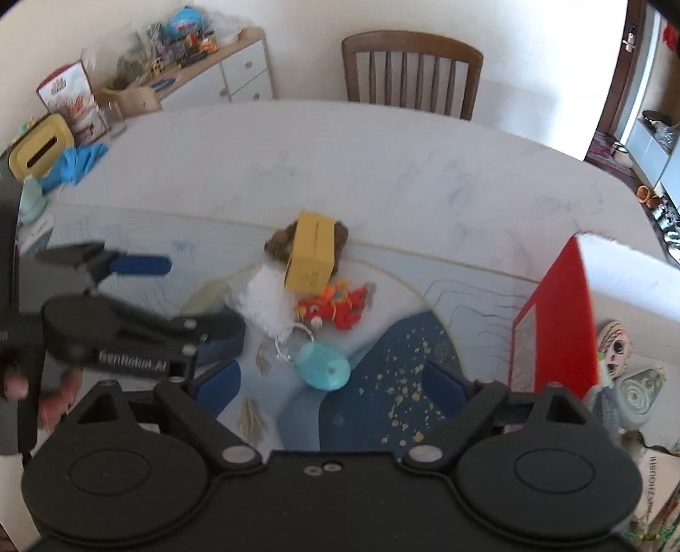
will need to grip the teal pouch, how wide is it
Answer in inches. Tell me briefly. Close to 1.6 in.
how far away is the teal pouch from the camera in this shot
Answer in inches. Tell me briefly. It's 8.2 in away.
